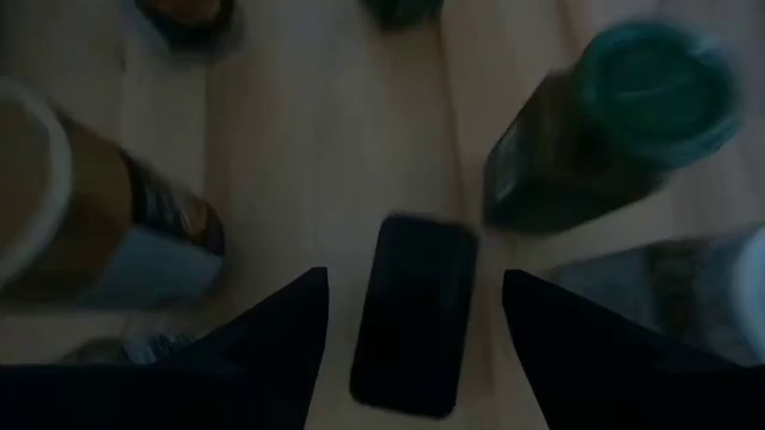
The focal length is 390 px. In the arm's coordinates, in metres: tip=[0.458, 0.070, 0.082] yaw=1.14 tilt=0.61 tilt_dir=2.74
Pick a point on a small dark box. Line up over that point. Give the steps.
Small dark box: pixel (415, 309)
Where the gripper would land: (421, 284)
Offset right in the image ≈ -0.001 m
Offset up in the image ≈ -0.007 m
Image right, in the arm's axes = (cos(yaw), sin(yaw)) = (cos(1.14), sin(1.14)) = (0.418, 0.909)
Image up, in the arm's axes = (-sin(yaw), cos(yaw)) = (-0.909, 0.418)
Move = offset right × image right + offset up × image up = -0.001 × (0.418, 0.909) + (-0.007) × (-0.909, 0.418) = (0.006, -0.004) m
Goal = tip + move = (0.458, 0.070) + (0.006, -0.004) = (0.464, 0.066) m
Distance to move = √(0.006² + (-0.004)²) = 0.007 m
Already lined up (within 0.02 m)? 0.007 < 0.02, so yes
